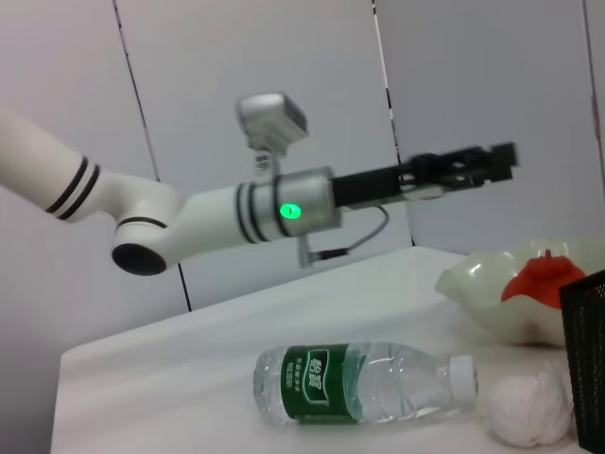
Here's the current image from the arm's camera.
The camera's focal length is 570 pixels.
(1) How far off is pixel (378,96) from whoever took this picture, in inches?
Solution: ~38.2 inches.
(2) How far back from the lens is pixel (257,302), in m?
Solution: ~0.868 metres.
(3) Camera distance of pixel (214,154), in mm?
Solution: ~905 millimetres.
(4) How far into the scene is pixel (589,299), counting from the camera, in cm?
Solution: ~33.7 centimetres.
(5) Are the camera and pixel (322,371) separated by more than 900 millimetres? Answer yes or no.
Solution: No.
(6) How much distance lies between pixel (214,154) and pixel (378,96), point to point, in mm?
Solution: ~296 millimetres.
